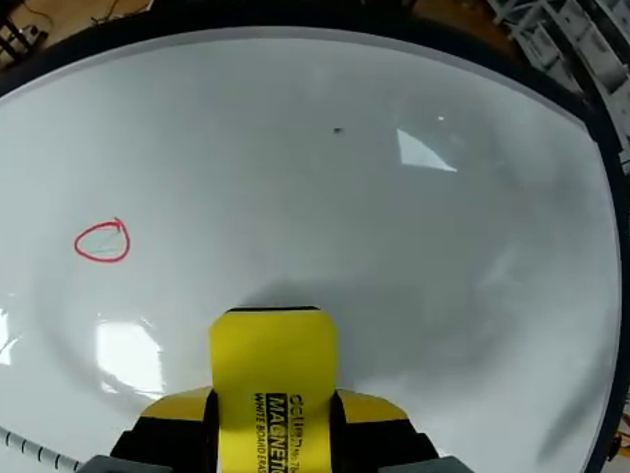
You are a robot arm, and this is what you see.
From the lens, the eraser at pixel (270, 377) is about 3.6 in away.
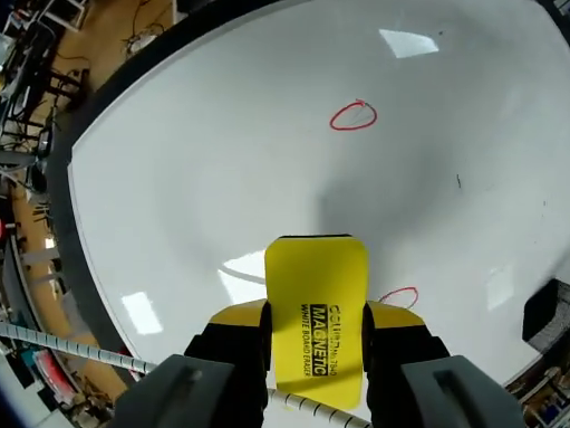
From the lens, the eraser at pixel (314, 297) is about 3.8 in away.
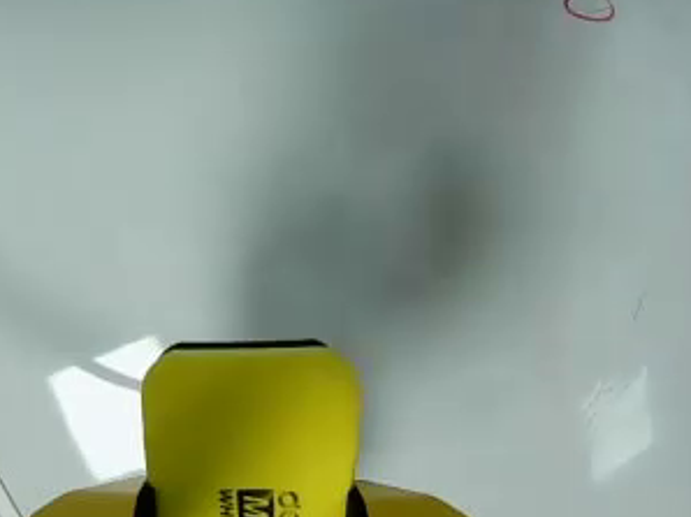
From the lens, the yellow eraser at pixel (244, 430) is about 3.8 in away.
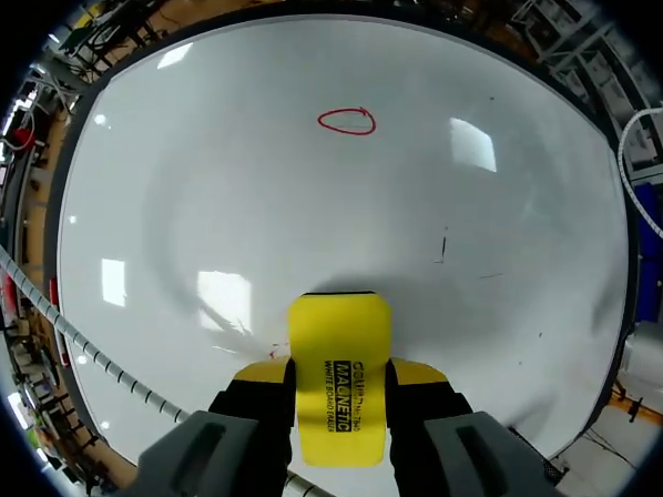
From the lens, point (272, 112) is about 5.8 in away.
